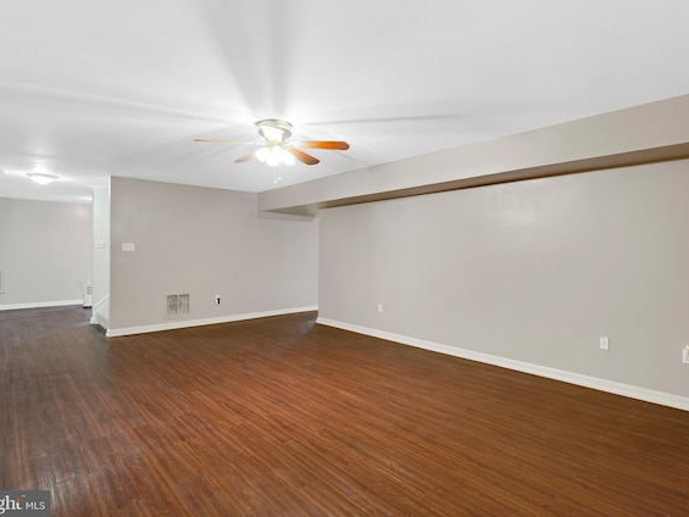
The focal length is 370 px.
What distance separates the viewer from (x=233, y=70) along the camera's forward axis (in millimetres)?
2408

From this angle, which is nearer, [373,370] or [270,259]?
[373,370]

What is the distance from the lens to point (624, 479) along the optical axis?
2.12m

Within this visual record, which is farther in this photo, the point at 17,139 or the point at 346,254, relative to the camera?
the point at 346,254

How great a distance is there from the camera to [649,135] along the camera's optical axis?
286 cm

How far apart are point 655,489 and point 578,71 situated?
8.42ft

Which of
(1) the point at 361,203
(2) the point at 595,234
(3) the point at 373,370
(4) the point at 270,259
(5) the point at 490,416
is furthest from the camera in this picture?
(4) the point at 270,259

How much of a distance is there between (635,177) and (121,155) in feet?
18.4

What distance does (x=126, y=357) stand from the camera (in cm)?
474

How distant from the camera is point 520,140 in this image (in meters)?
3.62

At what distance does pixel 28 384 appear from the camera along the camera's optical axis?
3.78 m

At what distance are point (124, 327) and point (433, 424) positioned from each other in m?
5.22

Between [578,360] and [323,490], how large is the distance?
3.01 m

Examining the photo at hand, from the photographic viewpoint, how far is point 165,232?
640cm

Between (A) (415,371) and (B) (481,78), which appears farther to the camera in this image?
(A) (415,371)

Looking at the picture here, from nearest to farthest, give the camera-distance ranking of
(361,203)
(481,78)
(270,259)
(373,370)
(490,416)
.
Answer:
(481,78), (490,416), (373,370), (361,203), (270,259)

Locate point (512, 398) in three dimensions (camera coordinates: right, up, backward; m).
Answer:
(1.56, -1.29, -3.37)

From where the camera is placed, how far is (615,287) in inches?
137

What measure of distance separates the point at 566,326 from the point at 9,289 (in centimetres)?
1069

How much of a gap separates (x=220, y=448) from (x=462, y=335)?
322 centimetres

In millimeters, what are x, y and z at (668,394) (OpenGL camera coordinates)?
(2868, -1201, -3165)

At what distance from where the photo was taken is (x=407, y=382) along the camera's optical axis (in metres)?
3.82

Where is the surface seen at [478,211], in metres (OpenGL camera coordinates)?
(1.68, 0.58, -4.54)
